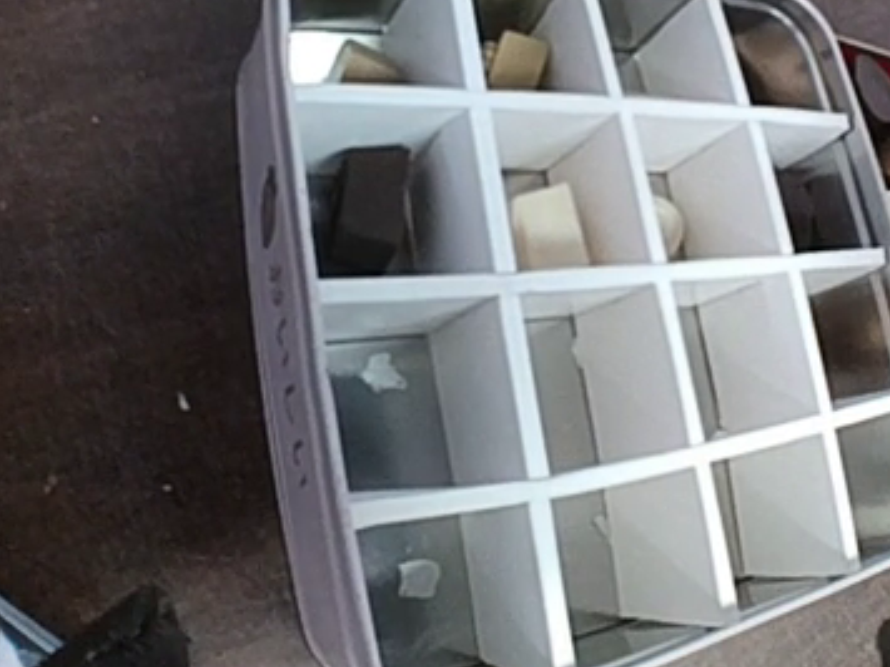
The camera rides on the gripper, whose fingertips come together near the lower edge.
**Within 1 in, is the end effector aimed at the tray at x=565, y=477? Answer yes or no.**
no

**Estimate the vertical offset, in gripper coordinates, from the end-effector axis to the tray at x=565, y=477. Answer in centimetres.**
down: 3.8 cm

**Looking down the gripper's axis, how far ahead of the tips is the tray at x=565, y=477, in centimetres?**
7.4 cm

